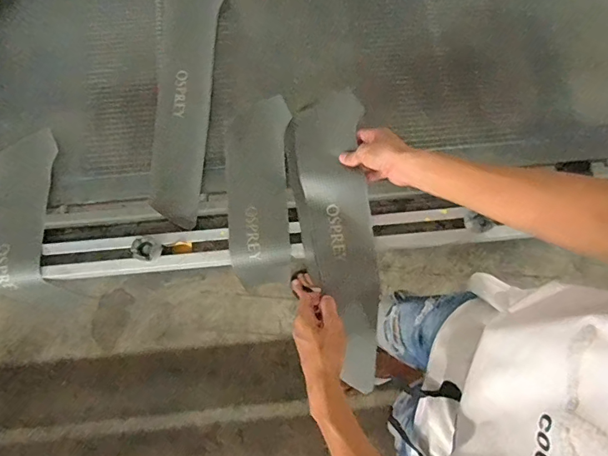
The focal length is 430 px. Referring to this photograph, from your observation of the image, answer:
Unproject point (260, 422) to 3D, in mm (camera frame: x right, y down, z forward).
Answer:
(-133, 585, 1329)

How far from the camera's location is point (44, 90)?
71.5 centimetres

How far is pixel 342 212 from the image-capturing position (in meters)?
0.655

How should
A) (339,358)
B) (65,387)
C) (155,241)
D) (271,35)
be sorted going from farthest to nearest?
(65,387) > (271,35) > (155,241) > (339,358)

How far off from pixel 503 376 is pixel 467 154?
1.338ft

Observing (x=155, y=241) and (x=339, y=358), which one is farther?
(x=155, y=241)

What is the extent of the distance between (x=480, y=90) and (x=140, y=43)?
0.613 meters

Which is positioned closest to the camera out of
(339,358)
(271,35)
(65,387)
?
(339,358)

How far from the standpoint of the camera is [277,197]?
67.7 centimetres

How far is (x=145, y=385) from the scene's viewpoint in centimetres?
133.7

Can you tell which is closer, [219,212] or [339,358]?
[339,358]

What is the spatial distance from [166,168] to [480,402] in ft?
1.801

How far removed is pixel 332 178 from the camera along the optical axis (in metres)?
0.661

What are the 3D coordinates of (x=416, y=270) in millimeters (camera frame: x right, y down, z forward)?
(375, 140, 1455)

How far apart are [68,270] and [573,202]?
0.650 metres

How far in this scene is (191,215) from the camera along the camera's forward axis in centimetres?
67.4

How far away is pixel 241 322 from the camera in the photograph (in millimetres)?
1379

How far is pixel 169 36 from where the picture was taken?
73.8cm

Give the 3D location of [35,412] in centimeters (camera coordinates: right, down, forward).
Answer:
(-81.4, 55.5, 131.3)

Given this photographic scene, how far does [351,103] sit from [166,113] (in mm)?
313

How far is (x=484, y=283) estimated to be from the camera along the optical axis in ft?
2.012

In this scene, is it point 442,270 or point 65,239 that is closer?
point 65,239

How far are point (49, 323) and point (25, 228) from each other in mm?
876
